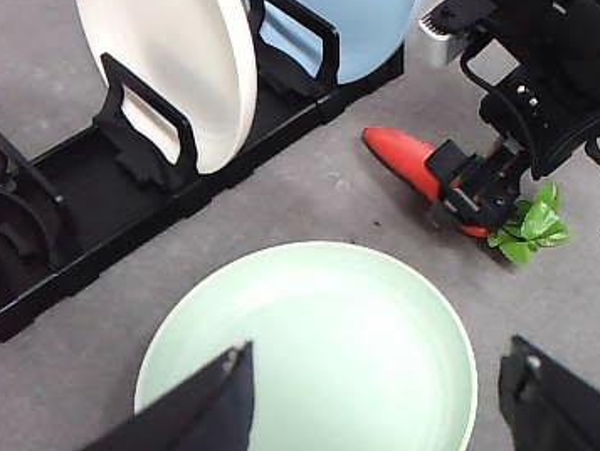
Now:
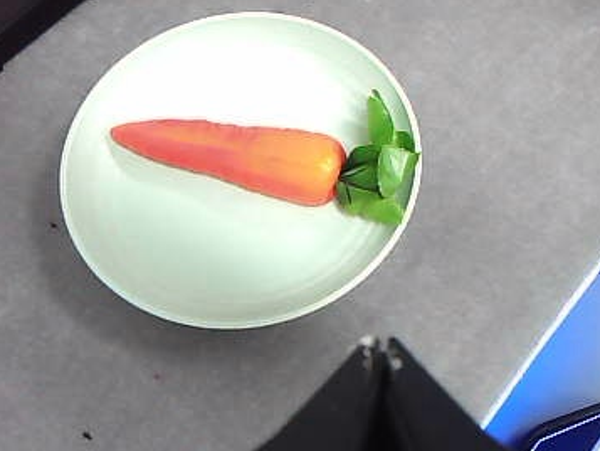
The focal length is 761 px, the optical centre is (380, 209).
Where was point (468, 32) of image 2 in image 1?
[526, 272]
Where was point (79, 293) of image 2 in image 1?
out of view
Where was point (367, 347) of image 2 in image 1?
on the gripper
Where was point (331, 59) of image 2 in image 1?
[397, 290]
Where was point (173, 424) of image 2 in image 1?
out of view
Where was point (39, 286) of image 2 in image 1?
out of view
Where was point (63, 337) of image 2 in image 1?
out of view
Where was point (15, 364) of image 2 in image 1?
out of view
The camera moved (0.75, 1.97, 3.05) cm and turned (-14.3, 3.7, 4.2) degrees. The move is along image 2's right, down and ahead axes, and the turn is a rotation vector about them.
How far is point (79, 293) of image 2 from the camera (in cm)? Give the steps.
Match in image 1: out of view, so can't triangulate
Depth ≈ 42.2 cm
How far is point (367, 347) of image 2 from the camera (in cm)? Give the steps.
Match in image 1: it moves with the camera, so can't triangulate
Depth ≈ 12.7 cm
